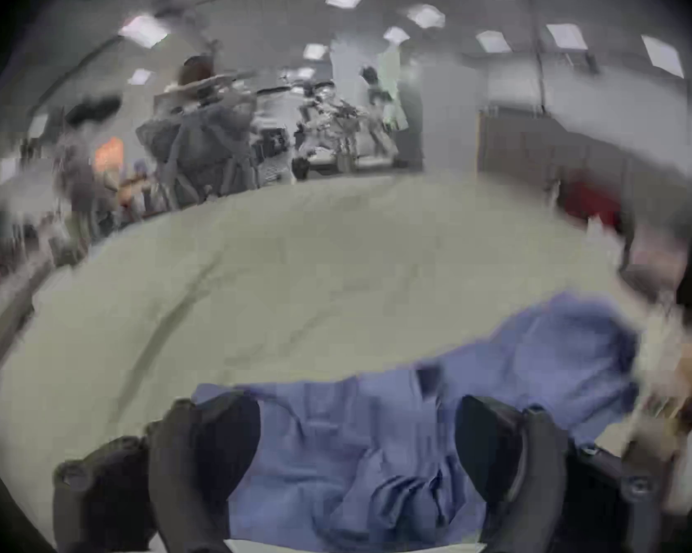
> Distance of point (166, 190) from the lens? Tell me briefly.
I'd estimate 87.4 cm.
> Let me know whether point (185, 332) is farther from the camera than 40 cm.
no
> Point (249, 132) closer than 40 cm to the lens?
no
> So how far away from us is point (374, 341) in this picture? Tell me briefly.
Roughly 22.7 cm from the viewpoint.
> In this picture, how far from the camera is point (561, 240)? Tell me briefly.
Looks like 48.7 cm.
